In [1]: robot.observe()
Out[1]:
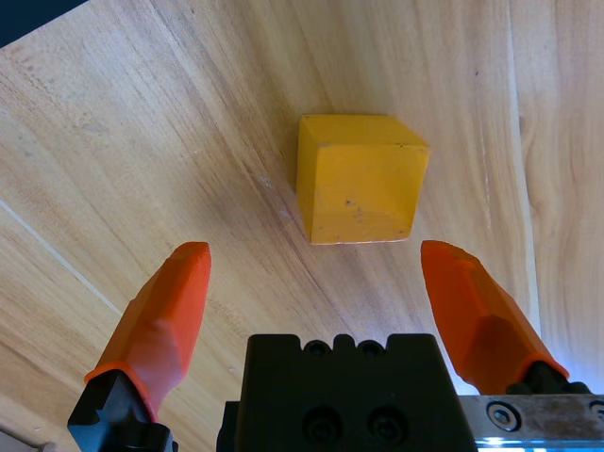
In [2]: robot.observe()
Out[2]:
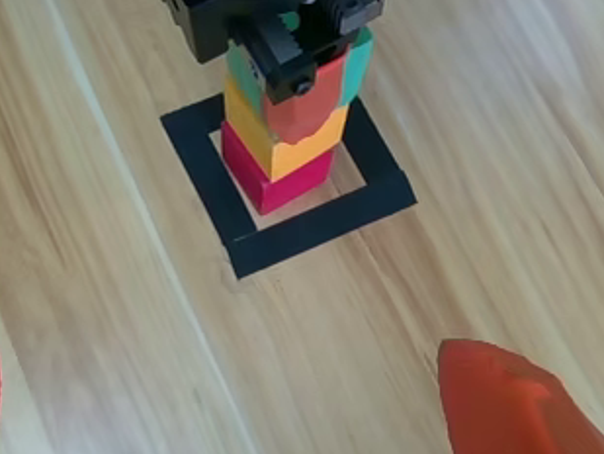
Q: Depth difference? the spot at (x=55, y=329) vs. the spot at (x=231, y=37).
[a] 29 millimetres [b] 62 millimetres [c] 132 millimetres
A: c
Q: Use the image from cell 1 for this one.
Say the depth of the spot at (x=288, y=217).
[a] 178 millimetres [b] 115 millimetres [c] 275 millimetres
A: a
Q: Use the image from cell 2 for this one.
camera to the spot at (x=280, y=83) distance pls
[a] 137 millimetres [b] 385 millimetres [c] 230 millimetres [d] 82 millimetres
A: c
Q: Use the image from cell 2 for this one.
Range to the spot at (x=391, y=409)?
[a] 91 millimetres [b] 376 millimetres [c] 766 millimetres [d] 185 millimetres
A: b
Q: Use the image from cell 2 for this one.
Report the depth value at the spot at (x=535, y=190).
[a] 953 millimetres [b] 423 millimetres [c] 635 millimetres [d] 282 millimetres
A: b
